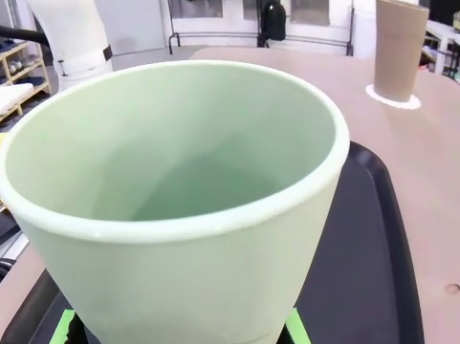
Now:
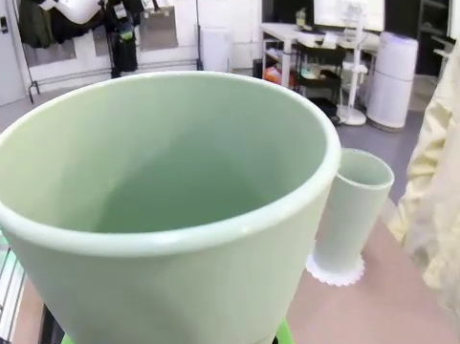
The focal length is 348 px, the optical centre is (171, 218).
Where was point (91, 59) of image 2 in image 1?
[238, 21]
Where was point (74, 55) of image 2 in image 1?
[220, 14]
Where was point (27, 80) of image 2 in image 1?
[168, 30]
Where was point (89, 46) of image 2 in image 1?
[237, 7]
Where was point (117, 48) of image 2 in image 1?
[266, 14]
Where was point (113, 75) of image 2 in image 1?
[257, 40]
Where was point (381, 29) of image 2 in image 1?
out of view
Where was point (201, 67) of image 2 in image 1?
[351, 50]
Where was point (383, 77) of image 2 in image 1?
out of view
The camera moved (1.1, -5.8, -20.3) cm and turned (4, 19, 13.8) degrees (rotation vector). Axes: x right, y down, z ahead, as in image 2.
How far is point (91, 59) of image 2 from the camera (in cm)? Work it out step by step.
Same point in image 1: (238, 21)
Lens distortion: too large to triangulate
Depth by eye ≈ 342.5 cm
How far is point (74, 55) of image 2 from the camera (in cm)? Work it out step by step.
Same point in image 1: (220, 14)
Lens distortion: too large to triangulate
Depth by eye ≈ 336.8 cm
